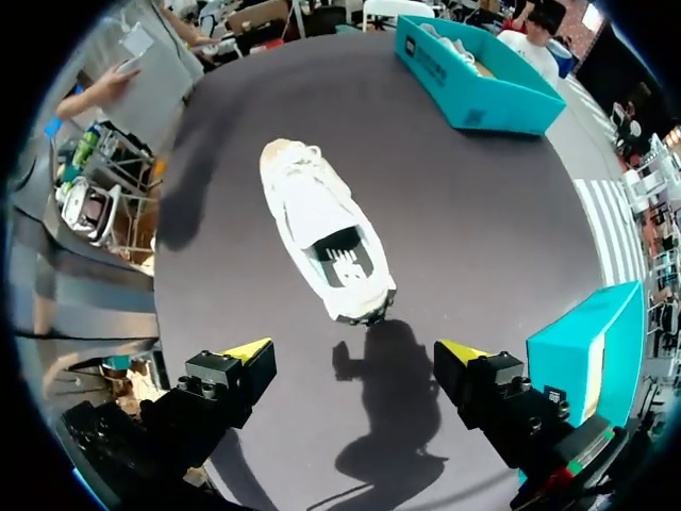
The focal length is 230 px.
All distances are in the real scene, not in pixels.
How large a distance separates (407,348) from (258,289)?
0.226 meters

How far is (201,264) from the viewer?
31.2 centimetres

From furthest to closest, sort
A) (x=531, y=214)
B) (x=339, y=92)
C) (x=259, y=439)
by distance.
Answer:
(x=339, y=92)
(x=531, y=214)
(x=259, y=439)

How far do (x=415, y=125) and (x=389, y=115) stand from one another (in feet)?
0.174

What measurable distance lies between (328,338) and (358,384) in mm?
78

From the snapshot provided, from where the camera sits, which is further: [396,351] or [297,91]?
[297,91]

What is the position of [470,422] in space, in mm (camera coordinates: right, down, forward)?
(47, 65, 65)

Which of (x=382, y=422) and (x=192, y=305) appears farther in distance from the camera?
(x=192, y=305)

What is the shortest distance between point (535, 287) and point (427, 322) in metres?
0.215

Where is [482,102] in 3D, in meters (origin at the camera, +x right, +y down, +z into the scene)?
(0.227, -0.285, 0.277)

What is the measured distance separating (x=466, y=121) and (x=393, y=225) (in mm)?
270

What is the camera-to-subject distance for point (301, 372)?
10.96 inches

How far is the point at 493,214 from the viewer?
0.320 m

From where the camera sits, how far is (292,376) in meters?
0.277

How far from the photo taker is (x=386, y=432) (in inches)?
10.08

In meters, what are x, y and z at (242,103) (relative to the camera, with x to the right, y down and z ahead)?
(-0.276, -0.384, 0.392)

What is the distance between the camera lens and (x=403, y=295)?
29.8 cm

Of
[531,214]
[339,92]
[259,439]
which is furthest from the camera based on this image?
[339,92]

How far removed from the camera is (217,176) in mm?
347

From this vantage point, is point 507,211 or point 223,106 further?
point 223,106

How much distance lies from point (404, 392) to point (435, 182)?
32.3 centimetres

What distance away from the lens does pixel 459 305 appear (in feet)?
0.960

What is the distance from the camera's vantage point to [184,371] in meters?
0.274
